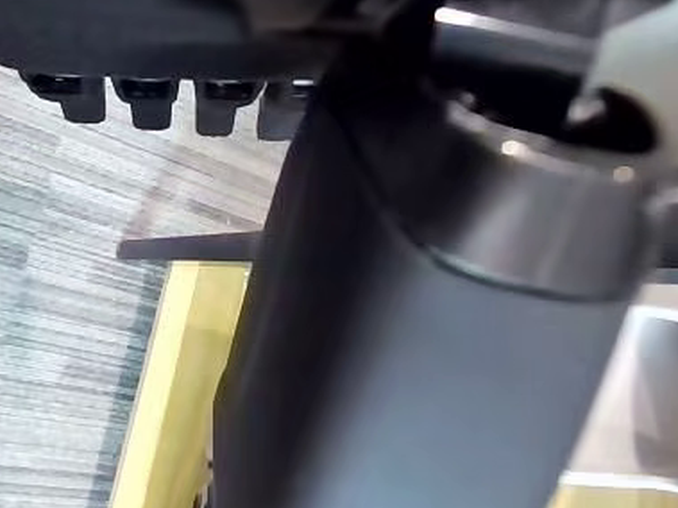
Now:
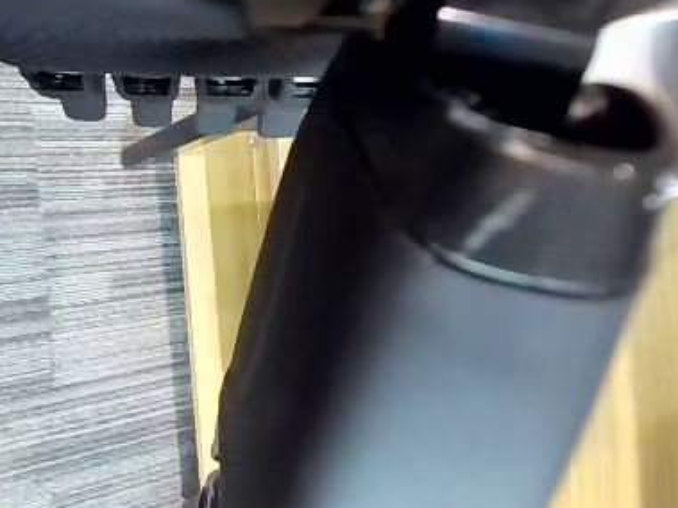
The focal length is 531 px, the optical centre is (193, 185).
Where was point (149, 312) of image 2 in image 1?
[91, 411]
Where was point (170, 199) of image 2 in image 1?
[151, 303]
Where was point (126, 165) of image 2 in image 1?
[119, 257]
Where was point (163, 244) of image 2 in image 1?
[129, 345]
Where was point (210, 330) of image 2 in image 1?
[145, 455]
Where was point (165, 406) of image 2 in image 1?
out of view
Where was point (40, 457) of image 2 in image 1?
out of view
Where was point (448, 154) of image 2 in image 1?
on the gripper
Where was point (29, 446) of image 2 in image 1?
out of view
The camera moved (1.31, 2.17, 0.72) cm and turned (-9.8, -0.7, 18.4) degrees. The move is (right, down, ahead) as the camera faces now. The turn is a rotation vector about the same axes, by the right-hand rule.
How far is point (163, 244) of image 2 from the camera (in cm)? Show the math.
In image 1: (129, 345)
Lens distortion: small
Corrected for the turn = (129, 345) rotated by (9.8, 0.7, -18.4) degrees = (175, 262)
Disparity in y = 262 - 244 = 18 px
Pixels from centre = 262 - 185 = 77 px
Depth = (focal length * move down - pixels from centre * move ahead) / disparity = (531 * 2.17 - 77 * 0.72) / 18 = (1152.27 - 55.44) / 18 = 1096.83 / 18 = 60.9 cm
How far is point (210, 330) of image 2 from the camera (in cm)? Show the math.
In image 1: (145, 455)
Lens distortion: small
Corrected for the turn = (145, 455) rotated by (9.8, 0.7, -18.4) degrees = (222, 350)
Disparity in y = 350 - 330 = 20 px
Pixels from centre = 350 - 185 = 165 px
Depth = (focal length * move down - pixels from centre * move ahead) / disparity = (531 * 2.17 - 165 * 0.72) / 20 = (1152.27 - 118.8) / 20 = 1033.47 / 20 = 51.7 cm
